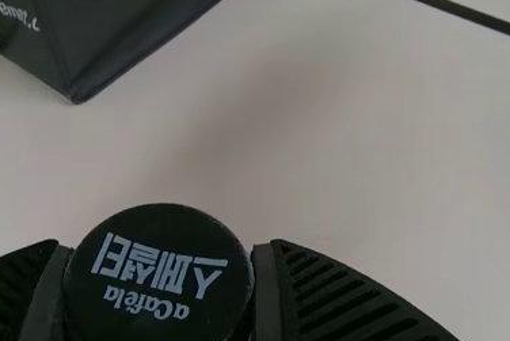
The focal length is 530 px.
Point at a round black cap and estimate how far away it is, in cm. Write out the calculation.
Location: (160, 281)
Edges: (64, 294), (245, 310)
Size in the image = sqrt((245 - 64)^2 + (310 - 294)^2) = 182 px
Real size: about 3.7 cm
Depth = focal length * real size / size in the image = 530 * 3.7 / 182 = 10.8 cm
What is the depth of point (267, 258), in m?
0.12
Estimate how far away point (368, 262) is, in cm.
32.9
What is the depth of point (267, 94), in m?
0.42
